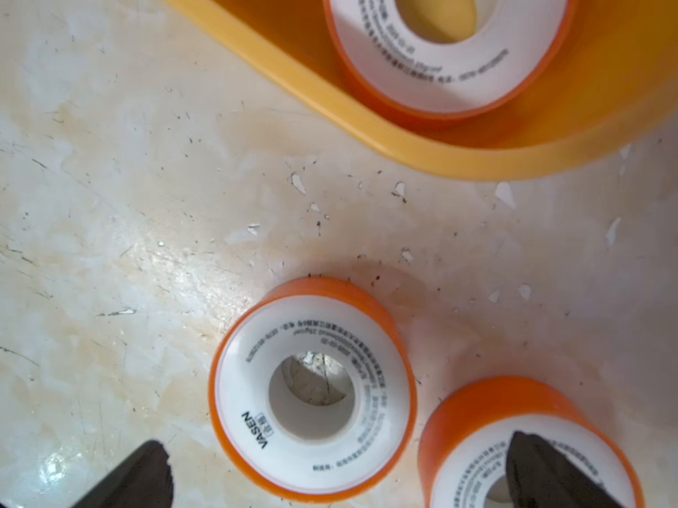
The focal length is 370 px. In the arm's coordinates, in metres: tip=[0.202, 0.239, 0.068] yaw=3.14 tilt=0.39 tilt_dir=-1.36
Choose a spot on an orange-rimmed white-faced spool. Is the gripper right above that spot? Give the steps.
Orange-rimmed white-faced spool: at (311, 453)
Spot straight below the gripper: (353, 397)
Error right in the image: about -0.015 m
Error up in the image: about -0.020 m
Image right, in the arm's axes = (cos(yaw), sin(yaw)) = (cos(3.14), sin(3.14)) = (-1.000, 0.002)
Image up, in the arm's axes = (-sin(yaw), cos(yaw)) = (-0.002, -1.000)
Move = error right * image right + error up * image up = -0.015 * (-1.000, 0.002) + (-0.020) * (-0.002, -1.000) = (0.015, 0.020) m
New position = tip + move = (0.202, 0.239) + (0.015, 0.020) = (0.217, 0.259) m
Distance to move = sqrt(0.015^2 + 0.020^2) = 0.025 m
Lined up (within 0.02 m)? 0.025 >= 0.02, so no
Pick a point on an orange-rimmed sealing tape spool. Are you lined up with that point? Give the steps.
Orange-rimmed sealing tape spool: at (428, 83)
Spot straight below the gripper: (353, 397)
Error right in the image: about 0.023 m
Error up in the image: about 0.096 m
Image right, in the arm's axes = (cos(yaw), sin(yaw)) = (cos(3.14), sin(3.14)) = (-1.000, 0.002)
Image up, in the arm's axes = (-sin(yaw), cos(yaw)) = (-0.002, -1.000)
Move = error right * image right + error up * image up = 0.023 * (-1.000, 0.002) + 0.096 * (-0.002, -1.000) = (-0.023, -0.096) m
New position = tip + move = (0.202, 0.239) + (-0.023, -0.096) = (0.179, 0.143) m
Distance to move = sqrt((-0.023)^2 + (-0.096)^2) = 0.099 m
Lined up (within 0.02 m)? 0.099 >= 0.02, so no
